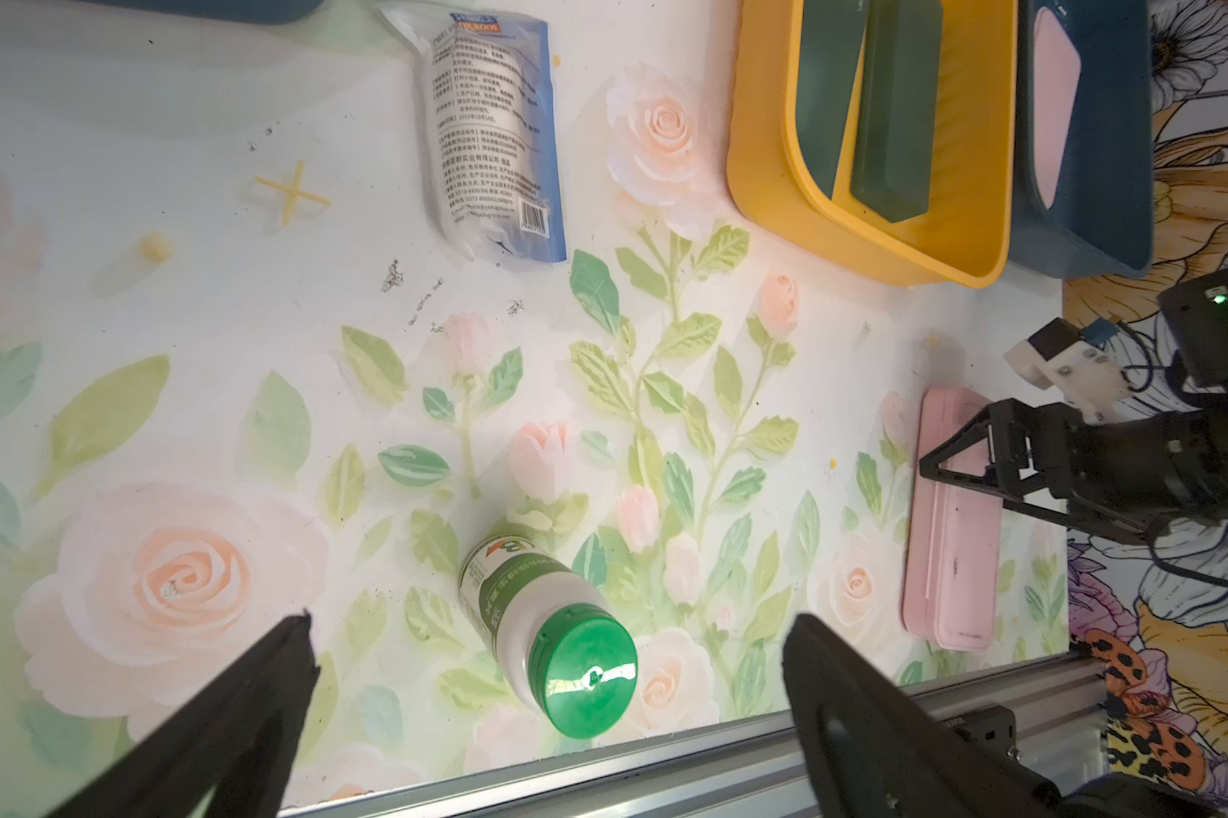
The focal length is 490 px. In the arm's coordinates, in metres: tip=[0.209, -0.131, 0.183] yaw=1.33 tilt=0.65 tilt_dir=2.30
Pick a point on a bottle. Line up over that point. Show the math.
Bottle: at (562, 647)
Going straight down, the gripper lands at: (423, 491)
Gap right in the image ≈ 0.034 m
Gap up in the image ≈ -0.038 m
Image right, in the arm's axes = (cos(yaw), sin(yaw)) = (cos(1.33), sin(1.33)) = (0.238, 0.971)
Image up, in the arm's axes = (-sin(yaw), cos(yaw)) = (-0.971, 0.238)
Move = gap right × image right + gap up × image up = 0.034 × (0.238, 0.971) + (-0.038) × (-0.971, 0.238) = (0.045, 0.024) m
New position = tip + move = (0.209, -0.131) + (0.045, 0.024) = (0.254, -0.107) m
Length of the move = √(0.045² + 0.024²) = 0.051 m
Already lined up (within 0.02 m)? 0.051 ≥ 0.02, so no
